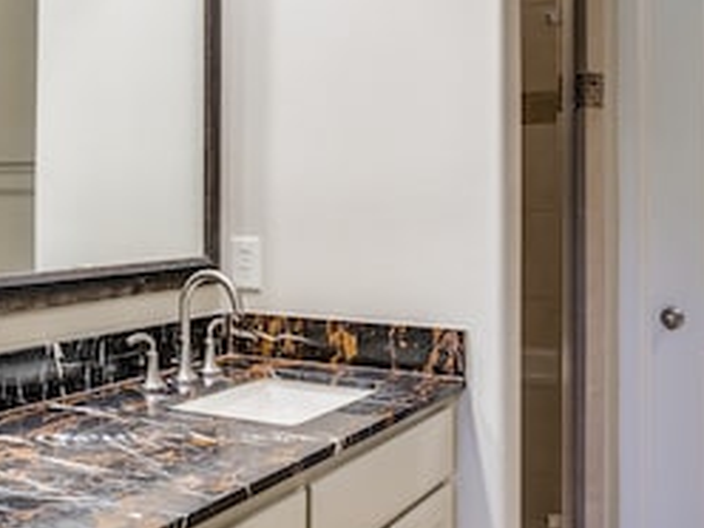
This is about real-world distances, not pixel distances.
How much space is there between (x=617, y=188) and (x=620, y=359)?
504 mm

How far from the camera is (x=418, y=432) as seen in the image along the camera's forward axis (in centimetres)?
167

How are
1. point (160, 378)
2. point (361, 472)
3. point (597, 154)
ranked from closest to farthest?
1. point (361, 472)
2. point (160, 378)
3. point (597, 154)

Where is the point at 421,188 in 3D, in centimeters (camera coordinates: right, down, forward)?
(13, -15, 186)

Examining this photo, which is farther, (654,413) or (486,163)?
(654,413)

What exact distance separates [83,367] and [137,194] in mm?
393

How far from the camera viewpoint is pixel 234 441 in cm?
135

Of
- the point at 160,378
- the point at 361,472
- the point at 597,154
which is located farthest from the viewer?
the point at 597,154

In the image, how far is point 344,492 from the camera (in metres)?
1.42

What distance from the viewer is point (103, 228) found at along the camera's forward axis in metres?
1.76

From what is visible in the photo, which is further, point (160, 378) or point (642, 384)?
point (642, 384)

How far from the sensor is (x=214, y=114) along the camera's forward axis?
2.01m

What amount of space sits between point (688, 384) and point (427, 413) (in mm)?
1437

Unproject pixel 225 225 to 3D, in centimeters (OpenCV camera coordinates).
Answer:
(-29, -9, 206)

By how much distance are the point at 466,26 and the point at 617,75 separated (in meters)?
1.15

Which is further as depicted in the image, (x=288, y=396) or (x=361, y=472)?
(x=288, y=396)

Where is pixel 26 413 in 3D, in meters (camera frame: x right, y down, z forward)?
(-0.53, 0.24, 1.48)

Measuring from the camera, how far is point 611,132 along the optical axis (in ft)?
8.95

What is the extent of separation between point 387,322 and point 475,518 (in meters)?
0.41

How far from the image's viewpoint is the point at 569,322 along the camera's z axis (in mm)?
2673

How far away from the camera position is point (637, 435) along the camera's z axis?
287 cm

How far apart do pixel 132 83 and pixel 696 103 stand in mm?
1738

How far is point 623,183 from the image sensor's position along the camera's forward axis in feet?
9.18
